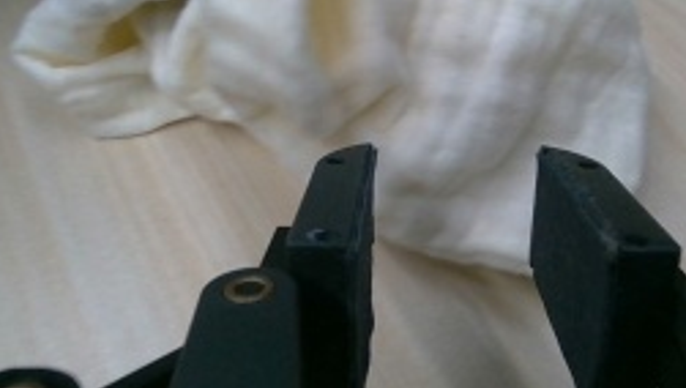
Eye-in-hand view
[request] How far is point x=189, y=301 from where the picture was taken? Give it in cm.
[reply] 14.7
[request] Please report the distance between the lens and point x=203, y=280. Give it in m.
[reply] 0.149
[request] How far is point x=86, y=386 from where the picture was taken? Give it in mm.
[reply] 139
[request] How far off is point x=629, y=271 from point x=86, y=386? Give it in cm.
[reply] 12.0
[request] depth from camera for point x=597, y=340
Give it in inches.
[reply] 2.8
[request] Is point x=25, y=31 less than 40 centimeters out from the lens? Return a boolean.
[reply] True
